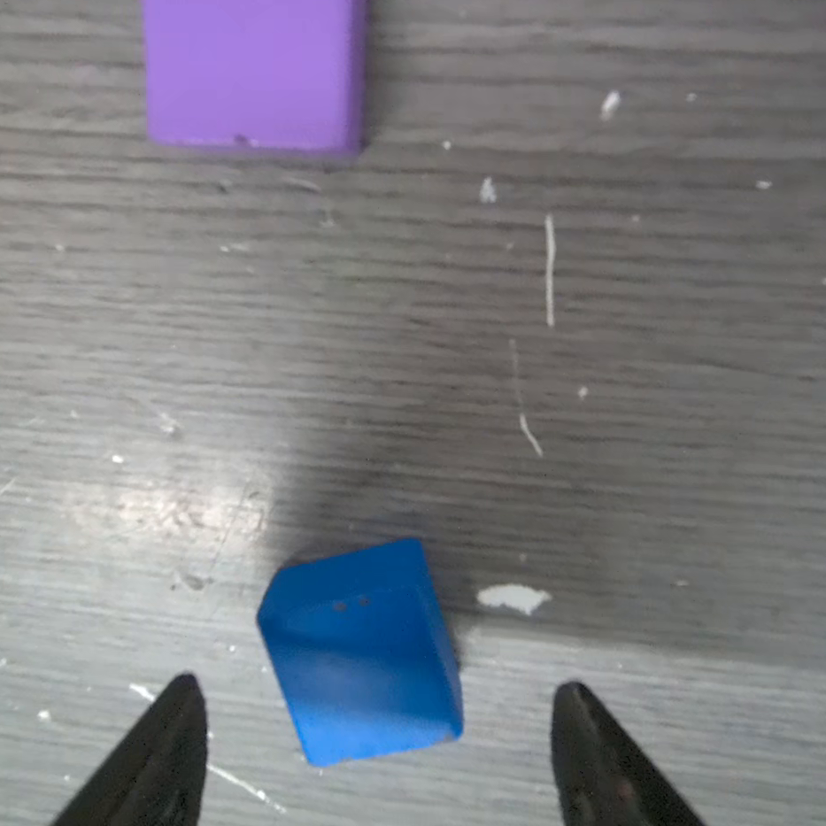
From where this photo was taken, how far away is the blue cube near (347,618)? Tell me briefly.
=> Maybe 9.9 centimeters.
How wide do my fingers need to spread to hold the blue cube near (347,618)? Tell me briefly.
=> Close to 3.0 centimeters.
